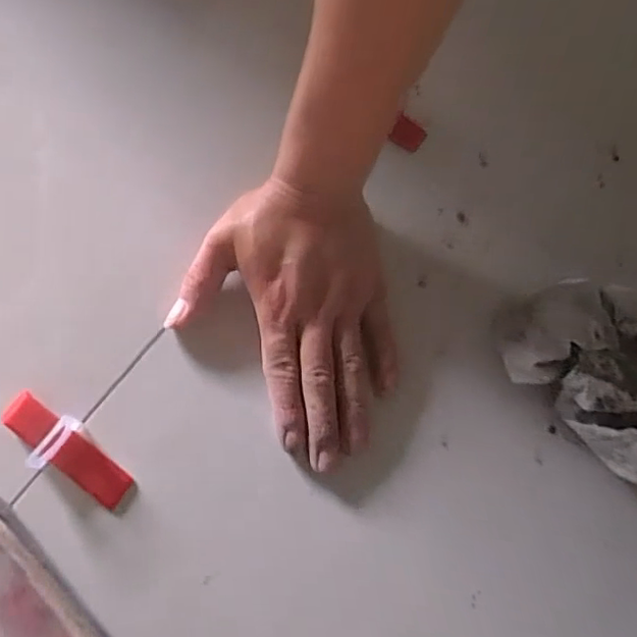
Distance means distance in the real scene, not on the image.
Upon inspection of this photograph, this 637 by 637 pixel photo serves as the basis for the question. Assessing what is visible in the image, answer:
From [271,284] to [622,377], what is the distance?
0.198 m

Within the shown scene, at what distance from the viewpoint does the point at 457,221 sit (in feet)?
1.392

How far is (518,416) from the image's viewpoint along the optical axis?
38.9 cm

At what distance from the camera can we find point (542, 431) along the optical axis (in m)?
0.390

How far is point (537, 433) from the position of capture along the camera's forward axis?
389mm

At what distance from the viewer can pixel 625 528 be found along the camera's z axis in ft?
1.249

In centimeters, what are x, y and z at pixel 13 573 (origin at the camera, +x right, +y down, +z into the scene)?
(-15.1, 12.5, 28.3)

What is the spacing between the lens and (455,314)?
39.9 centimetres

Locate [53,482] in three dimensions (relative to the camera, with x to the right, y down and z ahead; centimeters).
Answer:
(-15.4, 9.4, 33.3)

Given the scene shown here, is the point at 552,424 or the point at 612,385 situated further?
the point at 552,424

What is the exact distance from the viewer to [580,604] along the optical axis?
0.369 metres

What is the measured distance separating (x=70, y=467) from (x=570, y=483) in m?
0.290

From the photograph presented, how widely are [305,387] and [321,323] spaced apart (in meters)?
0.039

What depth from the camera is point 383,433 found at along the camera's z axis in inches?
14.52

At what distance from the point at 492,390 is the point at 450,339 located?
0.038 meters

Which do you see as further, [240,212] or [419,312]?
[419,312]

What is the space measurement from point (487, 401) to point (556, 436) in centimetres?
4.3

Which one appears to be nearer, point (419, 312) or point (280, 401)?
point (280, 401)

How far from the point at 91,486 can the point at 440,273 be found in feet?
0.837

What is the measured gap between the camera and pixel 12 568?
0.284m

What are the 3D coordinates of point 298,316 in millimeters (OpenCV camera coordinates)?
(-14, -2, 359)
